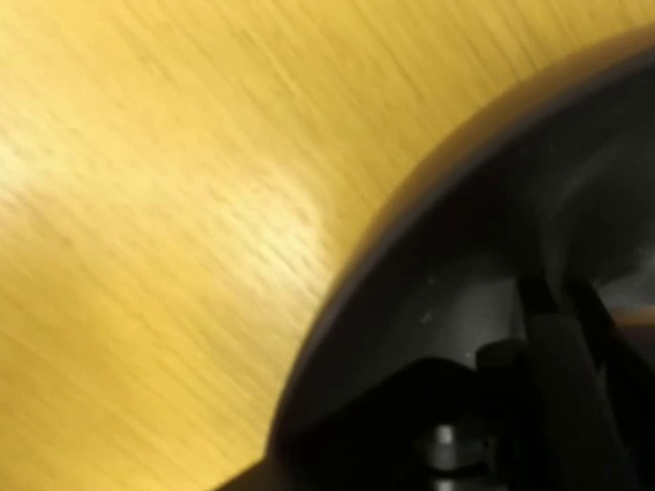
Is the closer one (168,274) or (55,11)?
(55,11)

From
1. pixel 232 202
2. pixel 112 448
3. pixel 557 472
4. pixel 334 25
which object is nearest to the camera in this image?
pixel 557 472

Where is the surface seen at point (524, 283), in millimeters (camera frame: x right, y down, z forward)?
(46, 9, 159)

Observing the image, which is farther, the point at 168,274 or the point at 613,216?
the point at 168,274

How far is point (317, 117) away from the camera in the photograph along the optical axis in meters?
0.151

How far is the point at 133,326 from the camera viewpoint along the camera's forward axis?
179 millimetres

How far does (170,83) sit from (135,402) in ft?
0.282

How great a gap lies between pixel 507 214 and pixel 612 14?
0.152ft

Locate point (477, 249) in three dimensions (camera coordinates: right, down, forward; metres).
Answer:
(0.033, 0.001, 0.150)

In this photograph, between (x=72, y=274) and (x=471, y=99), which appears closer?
(x=471, y=99)

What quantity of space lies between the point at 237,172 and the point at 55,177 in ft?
0.127

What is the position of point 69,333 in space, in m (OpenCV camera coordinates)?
(-0.061, 0.021, 0.181)

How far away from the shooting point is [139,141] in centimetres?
15.6

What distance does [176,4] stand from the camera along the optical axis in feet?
0.466

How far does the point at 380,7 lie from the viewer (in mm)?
139

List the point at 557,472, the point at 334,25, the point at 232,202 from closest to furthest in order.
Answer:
the point at 557,472 < the point at 334,25 < the point at 232,202

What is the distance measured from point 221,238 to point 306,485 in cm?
8.3

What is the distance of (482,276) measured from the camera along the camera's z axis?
0.508 feet

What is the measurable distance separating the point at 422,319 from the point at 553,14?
0.070 meters

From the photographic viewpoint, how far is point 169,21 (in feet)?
0.472

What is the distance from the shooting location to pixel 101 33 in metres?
0.146

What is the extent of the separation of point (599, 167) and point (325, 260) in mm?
66

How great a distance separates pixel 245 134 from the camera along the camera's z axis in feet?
0.505
